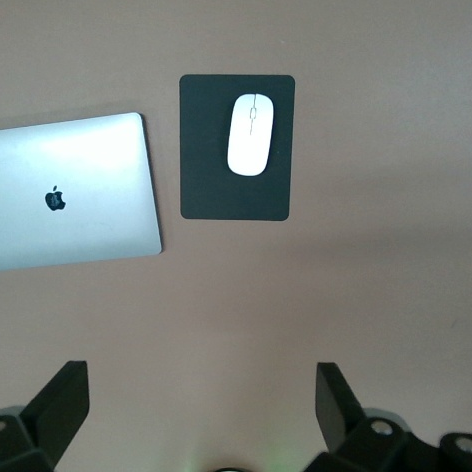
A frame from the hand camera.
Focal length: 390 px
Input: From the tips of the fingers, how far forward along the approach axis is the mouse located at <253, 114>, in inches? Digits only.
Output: 15.5
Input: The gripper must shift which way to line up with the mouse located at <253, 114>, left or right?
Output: right
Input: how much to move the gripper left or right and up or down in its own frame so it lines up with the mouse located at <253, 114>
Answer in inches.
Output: right by 1.9, then up by 7.8
